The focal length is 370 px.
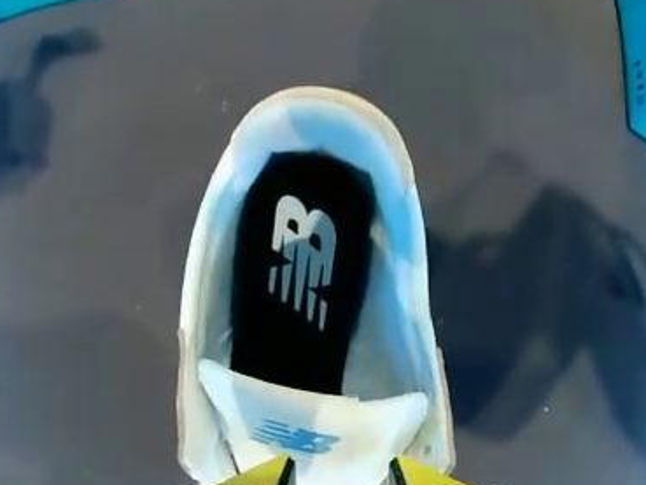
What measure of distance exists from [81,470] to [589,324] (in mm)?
405

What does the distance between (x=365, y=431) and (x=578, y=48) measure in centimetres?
32.5

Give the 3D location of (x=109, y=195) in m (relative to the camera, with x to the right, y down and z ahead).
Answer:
(-0.132, -0.036, 0.203)

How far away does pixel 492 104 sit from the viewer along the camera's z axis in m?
0.216

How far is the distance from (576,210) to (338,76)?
7.26 inches

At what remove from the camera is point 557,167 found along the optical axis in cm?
21.8

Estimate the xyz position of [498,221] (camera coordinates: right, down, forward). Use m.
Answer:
(0.109, -0.017, 0.215)

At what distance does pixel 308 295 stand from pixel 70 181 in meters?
0.179

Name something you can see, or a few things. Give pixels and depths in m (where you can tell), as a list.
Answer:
- black insole (300, 268): 0.164 m
- raised white tongue (312, 433)

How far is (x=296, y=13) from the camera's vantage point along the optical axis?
210 mm

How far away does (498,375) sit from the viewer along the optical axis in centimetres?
21.4

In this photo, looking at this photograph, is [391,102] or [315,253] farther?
[391,102]

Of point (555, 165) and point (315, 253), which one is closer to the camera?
point (315, 253)

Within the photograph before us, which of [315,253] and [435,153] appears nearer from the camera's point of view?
[315,253]

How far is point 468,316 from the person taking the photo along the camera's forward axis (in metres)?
0.213

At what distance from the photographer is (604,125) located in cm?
22.2

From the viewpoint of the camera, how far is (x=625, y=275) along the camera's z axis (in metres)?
0.221

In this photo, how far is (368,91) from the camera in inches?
8.34
